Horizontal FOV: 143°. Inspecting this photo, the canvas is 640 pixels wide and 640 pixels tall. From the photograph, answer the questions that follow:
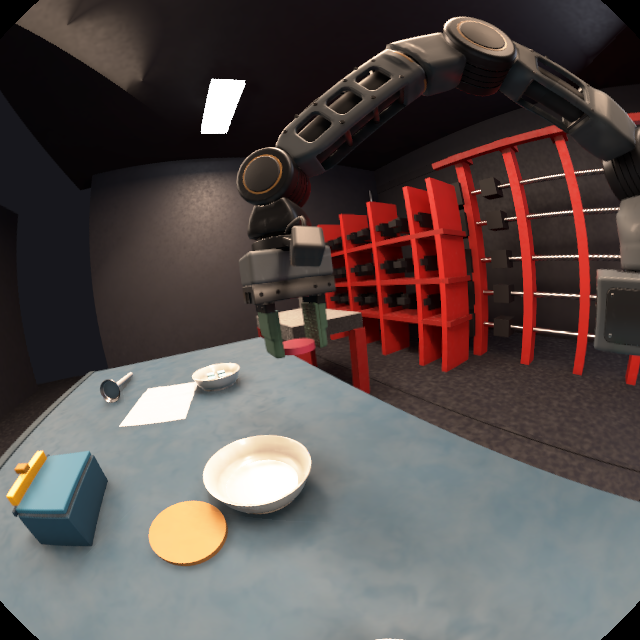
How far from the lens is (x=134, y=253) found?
9.750 feet

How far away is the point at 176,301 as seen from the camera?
132.36 inches

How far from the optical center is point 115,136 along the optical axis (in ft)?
6.13

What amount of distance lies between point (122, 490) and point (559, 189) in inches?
163.92

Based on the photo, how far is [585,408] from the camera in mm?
1032

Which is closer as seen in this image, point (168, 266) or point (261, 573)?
point (261, 573)

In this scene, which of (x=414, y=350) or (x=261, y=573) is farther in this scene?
(x=414, y=350)

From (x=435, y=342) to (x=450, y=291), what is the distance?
65.4cm

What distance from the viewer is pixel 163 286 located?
3246 mm

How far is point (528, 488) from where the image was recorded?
164 millimetres

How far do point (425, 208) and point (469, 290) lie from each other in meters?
0.99

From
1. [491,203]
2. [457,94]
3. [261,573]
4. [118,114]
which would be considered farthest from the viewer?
[491,203]

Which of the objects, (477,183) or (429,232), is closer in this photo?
(429,232)

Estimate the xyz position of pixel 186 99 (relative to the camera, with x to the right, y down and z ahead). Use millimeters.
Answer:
(-1456, -2405, 1788)

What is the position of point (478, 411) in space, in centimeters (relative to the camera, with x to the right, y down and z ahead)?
(111.7, 64.5, 149.1)

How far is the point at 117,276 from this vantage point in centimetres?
287.6

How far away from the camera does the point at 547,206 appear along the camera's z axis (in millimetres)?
2160

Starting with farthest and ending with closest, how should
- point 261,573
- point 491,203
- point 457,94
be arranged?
point 491,203
point 457,94
point 261,573

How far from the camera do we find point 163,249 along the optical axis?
3186 mm

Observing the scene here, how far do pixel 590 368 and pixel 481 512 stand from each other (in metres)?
2.79

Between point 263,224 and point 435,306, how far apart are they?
8.414ft

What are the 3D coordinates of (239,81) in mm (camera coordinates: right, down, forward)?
(-828, -2452, 1733)

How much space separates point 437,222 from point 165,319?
3.66 metres
